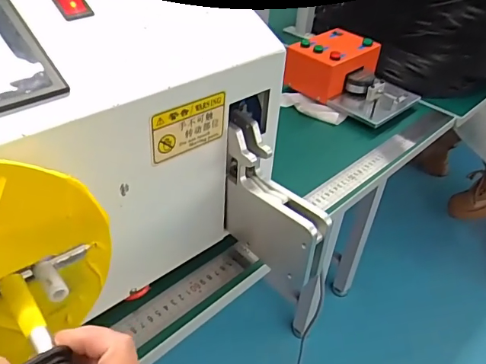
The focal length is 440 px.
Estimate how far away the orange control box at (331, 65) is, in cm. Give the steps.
Edges: (285, 66), (376, 66)
True span ≈ 17.5 cm
Apparent span = 376 − 285 = 91 px
Distance from the camera = focal length × true span / apparent span = 440 × 17.5 / 91 = 84.6 cm
